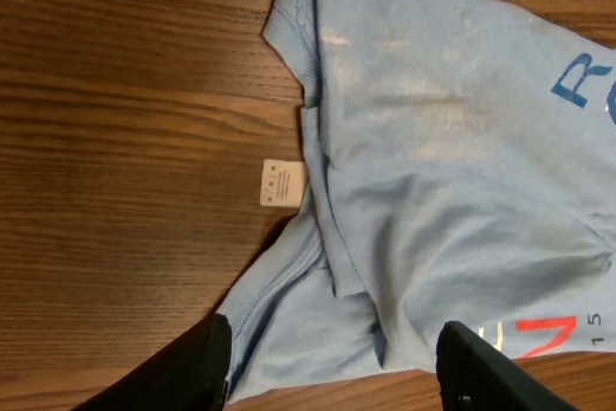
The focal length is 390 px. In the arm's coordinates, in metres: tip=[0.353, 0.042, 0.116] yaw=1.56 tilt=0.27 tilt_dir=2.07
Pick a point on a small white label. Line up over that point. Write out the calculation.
Small white label: pixel (284, 173)
Spot straight below the gripper: (282, 189)
Gap right in the picture: about 0.002 m
Gap up in the picture: about 0.009 m
Picture right, in the arm's axes = (cos(yaw), sin(yaw)) = (cos(1.56), sin(1.56)) = (0.011, 1.000)
Picture up, in the arm's axes = (-sin(yaw), cos(yaw)) = (-1.000, 0.011)
Move = gap right * picture right + gap up * picture up = 0.002 * (0.011, 1.000) + 0.009 * (-1.000, 0.011) = (-0.009, 0.002) m
New position = tip + move = (0.353, 0.042) + (-0.009, 0.002) = (0.344, 0.044) m
Length of the move = sqrt((-0.009)^2 + 0.002^2) = 0.009 m
Lined up before the move (within 0.02 m)? 0.009 < 0.02, so yes
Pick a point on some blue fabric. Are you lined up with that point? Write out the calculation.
Blue fabric: pixel (507, 213)
Spot straight below the gripper: (282, 189)
Gap right in the picture: about 0.146 m
Gap up in the picture: about -0.025 m
Picture right, in the arm's axes = (cos(yaw), sin(yaw)) = (cos(1.56), sin(1.56)) = (0.011, 1.000)
Picture up, in the arm's axes = (-sin(yaw), cos(yaw)) = (-1.000, 0.011)
Move = gap right * picture right + gap up * picture up = 0.146 * (0.011, 1.000) + (-0.025) * (-1.000, 0.011) = (0.027, 0.146) m
New position = tip + move = (0.353, 0.042) + (0.027, 0.146) = (0.380, 0.188) m
Length of the move = sqrt(0.027^2 + 0.146^2) = 0.148 m
Lined up (within 0.02 m)? 0.148 >= 0.02, so no
